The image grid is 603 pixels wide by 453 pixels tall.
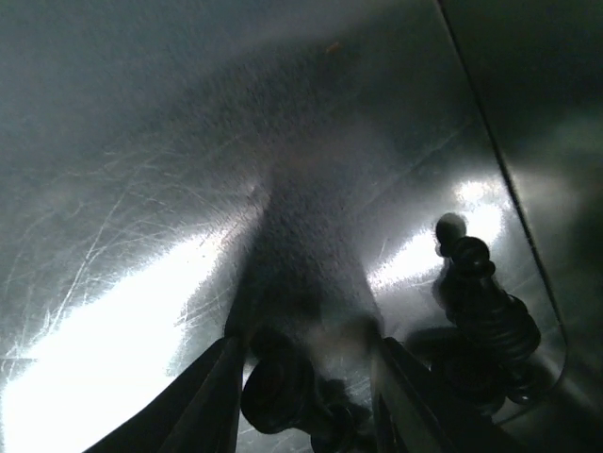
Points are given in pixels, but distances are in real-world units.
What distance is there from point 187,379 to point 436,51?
82mm

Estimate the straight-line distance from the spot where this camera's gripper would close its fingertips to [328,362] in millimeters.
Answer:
8

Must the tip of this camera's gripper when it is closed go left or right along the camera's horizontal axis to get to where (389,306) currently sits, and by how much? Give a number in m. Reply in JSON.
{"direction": "right", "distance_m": 0.021}

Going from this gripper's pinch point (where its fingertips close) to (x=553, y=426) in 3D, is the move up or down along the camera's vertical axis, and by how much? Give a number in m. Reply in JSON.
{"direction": "down", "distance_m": 0.024}

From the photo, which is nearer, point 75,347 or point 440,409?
point 440,409

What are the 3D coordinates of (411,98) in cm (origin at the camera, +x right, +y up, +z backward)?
(2.4, 2.7, -7.7)

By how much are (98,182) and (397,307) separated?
0.077 meters

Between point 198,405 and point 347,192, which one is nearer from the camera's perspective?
point 198,405

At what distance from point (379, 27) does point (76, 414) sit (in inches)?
4.84

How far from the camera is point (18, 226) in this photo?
82mm

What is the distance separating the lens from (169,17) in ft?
0.229

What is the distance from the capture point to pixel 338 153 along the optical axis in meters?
0.080

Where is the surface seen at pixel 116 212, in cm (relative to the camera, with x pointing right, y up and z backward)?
(-4.1, 0.3, -8.2)

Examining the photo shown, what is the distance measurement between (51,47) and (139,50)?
0.017 meters

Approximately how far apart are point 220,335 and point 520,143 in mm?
84

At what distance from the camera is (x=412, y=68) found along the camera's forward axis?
2.97 inches

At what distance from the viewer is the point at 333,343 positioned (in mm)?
97

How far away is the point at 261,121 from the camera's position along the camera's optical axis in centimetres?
7.7

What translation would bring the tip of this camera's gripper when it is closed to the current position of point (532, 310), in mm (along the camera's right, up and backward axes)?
(60, 12, -1)

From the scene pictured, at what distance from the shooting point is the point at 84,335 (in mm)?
92

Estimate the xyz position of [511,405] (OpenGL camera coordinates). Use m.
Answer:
(0.061, -0.052, -0.105)

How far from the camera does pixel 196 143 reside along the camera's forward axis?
0.078 metres

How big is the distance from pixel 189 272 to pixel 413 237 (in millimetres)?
54

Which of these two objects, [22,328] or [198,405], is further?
[22,328]

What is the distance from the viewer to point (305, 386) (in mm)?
85
